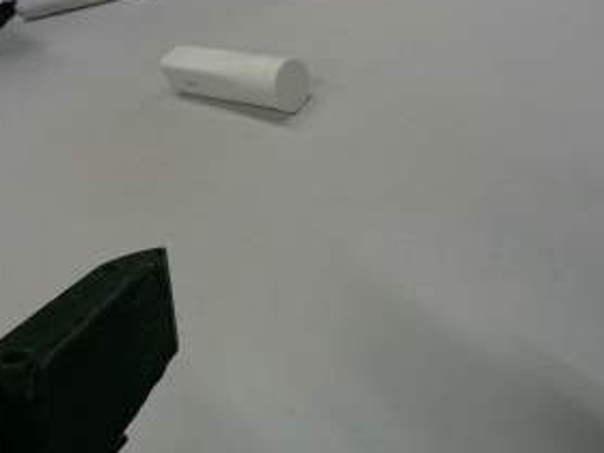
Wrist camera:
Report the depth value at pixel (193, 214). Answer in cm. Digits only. 20.7
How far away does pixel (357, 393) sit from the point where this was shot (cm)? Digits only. 13.4
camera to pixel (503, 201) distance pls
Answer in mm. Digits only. 157
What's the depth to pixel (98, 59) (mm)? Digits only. 344
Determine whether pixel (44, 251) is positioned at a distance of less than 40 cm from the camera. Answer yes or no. yes
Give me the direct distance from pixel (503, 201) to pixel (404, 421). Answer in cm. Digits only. 8.2
